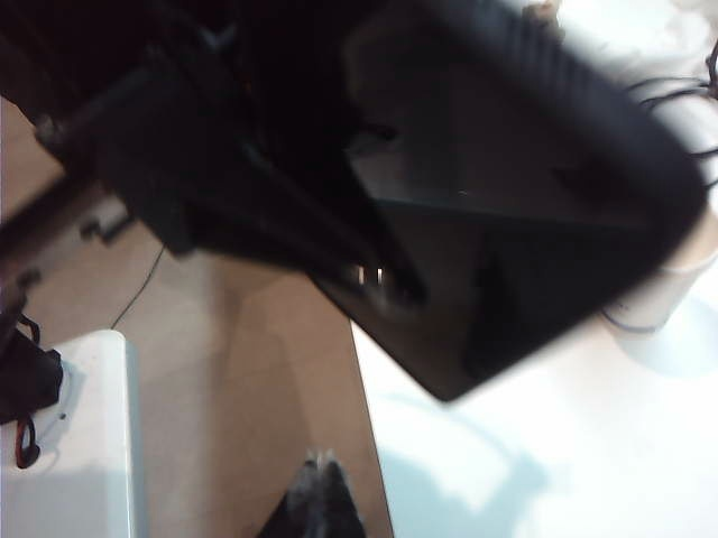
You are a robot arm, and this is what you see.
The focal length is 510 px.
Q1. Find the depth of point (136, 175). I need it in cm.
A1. 13.6

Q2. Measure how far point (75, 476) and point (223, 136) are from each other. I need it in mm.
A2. 388

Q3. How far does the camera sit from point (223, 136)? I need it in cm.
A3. 13.9

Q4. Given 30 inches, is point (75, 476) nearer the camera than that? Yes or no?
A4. Yes.

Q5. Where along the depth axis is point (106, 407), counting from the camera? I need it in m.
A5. 0.440

